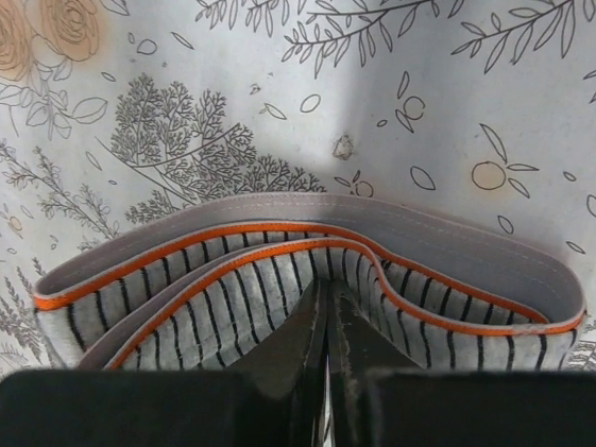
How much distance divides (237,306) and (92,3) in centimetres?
10.9

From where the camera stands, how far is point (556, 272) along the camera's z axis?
4.62 inches

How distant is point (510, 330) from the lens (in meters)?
0.108

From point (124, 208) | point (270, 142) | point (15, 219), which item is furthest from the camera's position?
point (15, 219)

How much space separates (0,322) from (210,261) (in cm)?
22.6

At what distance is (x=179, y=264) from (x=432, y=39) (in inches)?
3.44

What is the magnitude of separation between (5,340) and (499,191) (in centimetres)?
30.3

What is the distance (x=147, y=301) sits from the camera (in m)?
0.122

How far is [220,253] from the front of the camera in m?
0.134

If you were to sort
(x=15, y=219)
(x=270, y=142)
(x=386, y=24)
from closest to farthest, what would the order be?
(x=386, y=24), (x=270, y=142), (x=15, y=219)

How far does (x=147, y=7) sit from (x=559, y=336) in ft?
0.493

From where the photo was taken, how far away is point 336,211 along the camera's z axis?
0.138 meters

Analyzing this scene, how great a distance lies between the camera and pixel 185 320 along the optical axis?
0.127 metres

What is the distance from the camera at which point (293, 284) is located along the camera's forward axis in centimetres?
13.9

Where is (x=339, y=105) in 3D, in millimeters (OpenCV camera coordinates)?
(12, -33, 129)

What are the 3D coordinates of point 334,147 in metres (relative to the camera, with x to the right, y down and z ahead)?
(0.011, -0.022, 0.135)

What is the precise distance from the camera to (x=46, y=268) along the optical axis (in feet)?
0.775

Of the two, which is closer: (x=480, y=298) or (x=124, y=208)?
(x=480, y=298)

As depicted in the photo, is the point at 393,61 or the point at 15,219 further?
the point at 15,219

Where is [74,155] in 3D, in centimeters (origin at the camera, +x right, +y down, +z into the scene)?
(-8.9, -2.7, 19.0)

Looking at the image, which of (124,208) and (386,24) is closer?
(386,24)

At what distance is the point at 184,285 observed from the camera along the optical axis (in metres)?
0.125

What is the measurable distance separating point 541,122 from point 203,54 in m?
0.098
